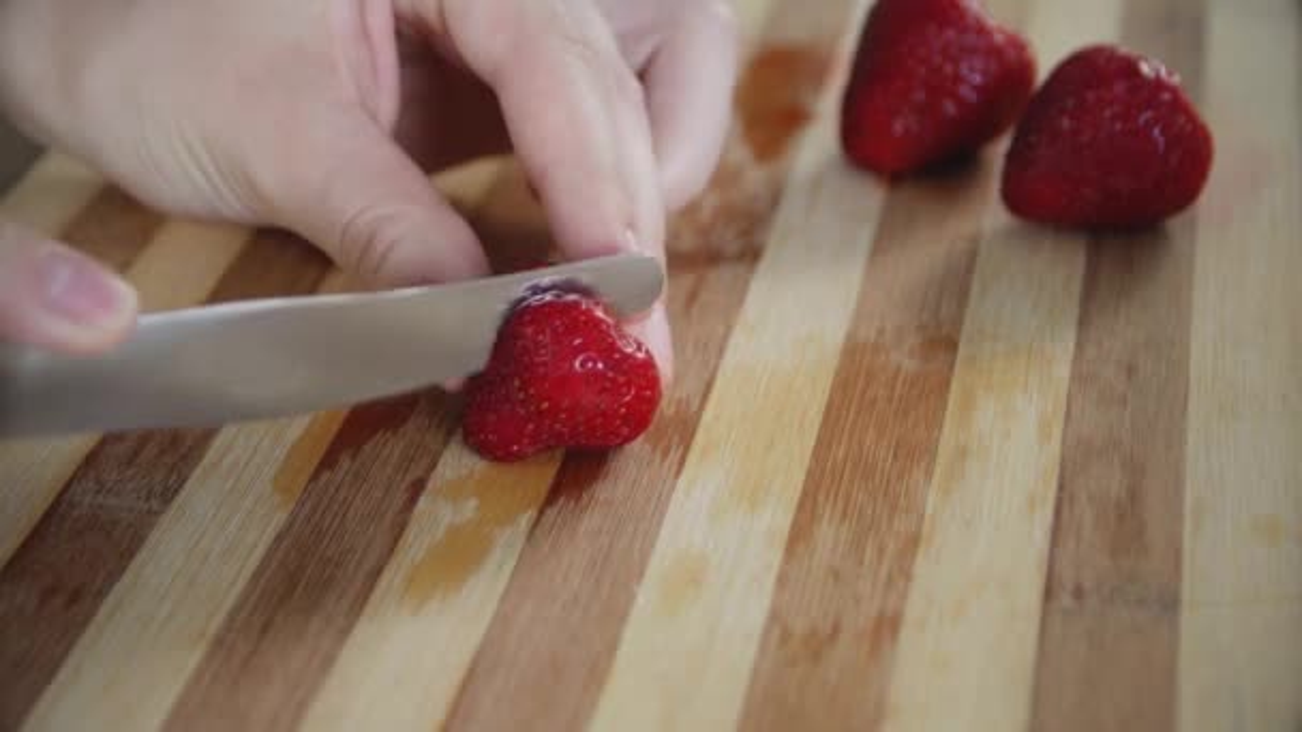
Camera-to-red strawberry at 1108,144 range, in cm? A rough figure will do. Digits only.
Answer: 38
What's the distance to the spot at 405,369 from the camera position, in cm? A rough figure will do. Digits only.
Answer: 33
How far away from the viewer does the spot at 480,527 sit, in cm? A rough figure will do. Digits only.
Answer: 34
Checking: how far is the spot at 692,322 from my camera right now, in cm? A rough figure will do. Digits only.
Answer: 37
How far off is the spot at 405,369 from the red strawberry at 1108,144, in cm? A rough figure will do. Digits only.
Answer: 13
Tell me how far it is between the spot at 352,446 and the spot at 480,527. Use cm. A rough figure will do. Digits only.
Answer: 3
